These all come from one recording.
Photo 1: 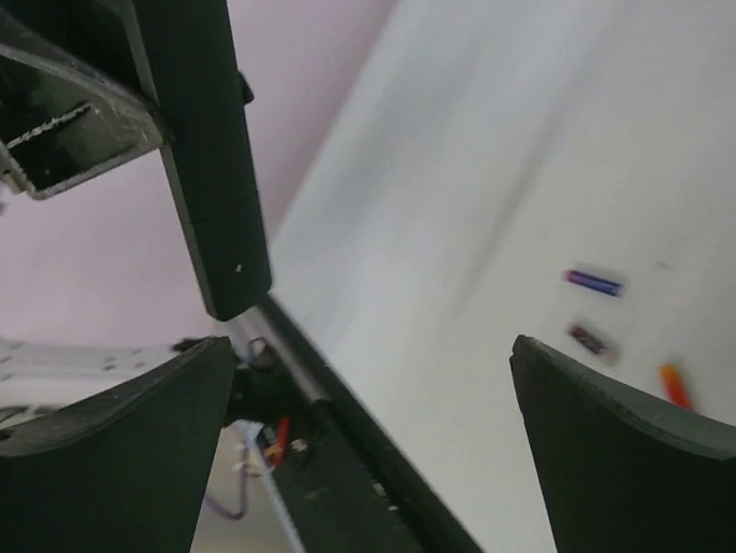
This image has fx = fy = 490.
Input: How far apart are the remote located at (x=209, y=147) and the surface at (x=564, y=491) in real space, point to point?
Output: 16.9 cm
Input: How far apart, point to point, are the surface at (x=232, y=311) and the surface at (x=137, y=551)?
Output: 15.2 cm
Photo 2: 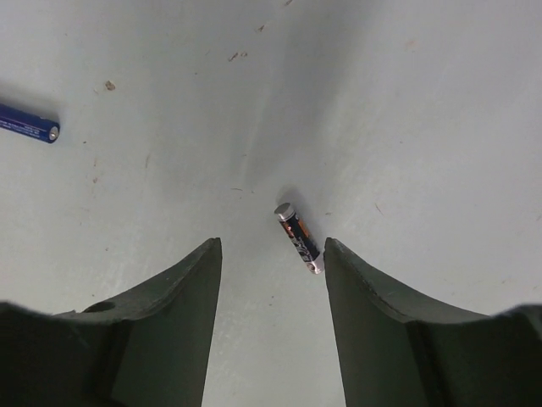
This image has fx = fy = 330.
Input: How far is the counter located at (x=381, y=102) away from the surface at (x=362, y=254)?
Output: 8.2 cm
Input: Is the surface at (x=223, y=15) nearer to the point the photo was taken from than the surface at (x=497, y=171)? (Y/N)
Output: Y
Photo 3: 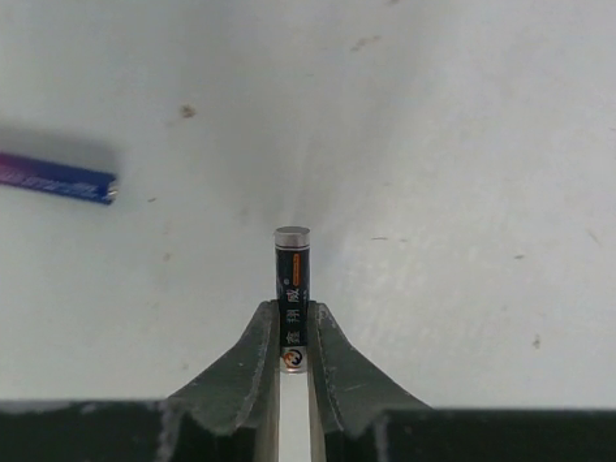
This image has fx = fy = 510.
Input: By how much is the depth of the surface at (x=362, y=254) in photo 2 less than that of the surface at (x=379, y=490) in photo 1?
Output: 27.1 cm
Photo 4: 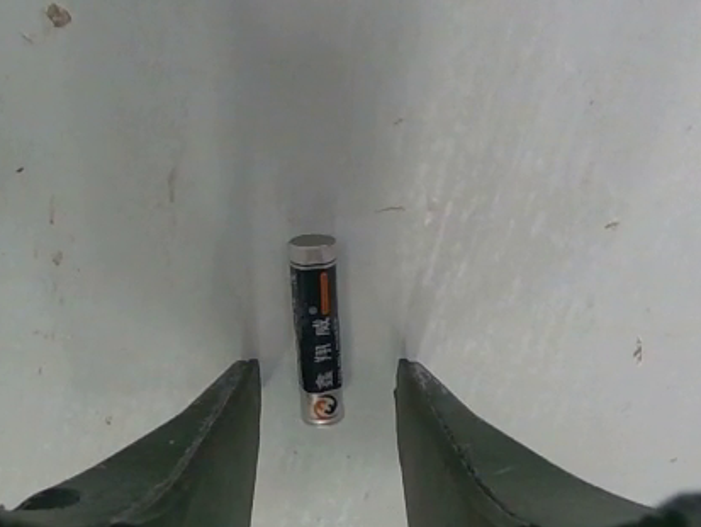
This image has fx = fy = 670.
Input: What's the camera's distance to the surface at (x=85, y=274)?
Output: 13.9 cm
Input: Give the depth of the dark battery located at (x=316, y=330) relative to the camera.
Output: 14.1 cm
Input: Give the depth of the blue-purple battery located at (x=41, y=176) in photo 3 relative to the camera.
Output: 15.2 cm
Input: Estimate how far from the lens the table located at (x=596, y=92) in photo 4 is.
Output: 13.8 cm
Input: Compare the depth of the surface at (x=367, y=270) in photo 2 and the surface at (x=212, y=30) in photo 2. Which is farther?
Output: the surface at (x=212, y=30) in photo 2
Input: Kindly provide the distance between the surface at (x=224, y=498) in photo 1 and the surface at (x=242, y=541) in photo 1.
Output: 7.8 cm
